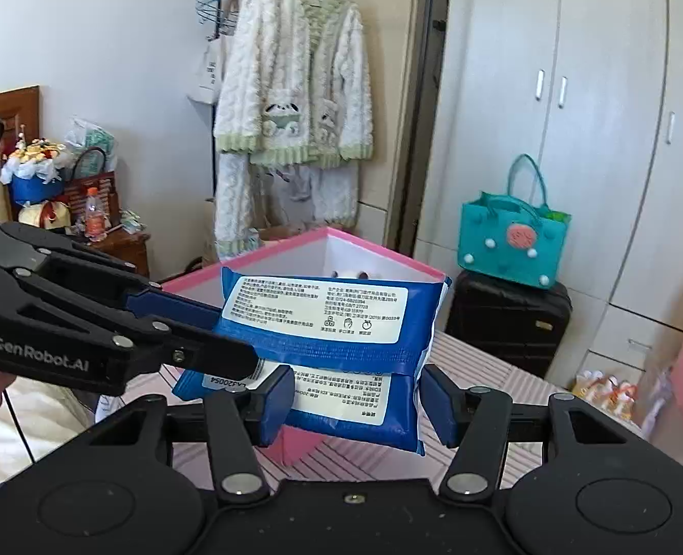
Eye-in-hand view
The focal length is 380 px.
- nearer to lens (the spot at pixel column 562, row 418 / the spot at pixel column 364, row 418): spot at pixel column 562, row 418
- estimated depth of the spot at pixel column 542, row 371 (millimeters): 1001
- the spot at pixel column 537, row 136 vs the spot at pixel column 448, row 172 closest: spot at pixel column 537, row 136
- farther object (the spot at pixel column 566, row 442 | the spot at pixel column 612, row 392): spot at pixel column 612, row 392
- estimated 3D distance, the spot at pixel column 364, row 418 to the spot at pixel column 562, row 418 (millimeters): 85
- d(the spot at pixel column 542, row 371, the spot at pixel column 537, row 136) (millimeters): 707
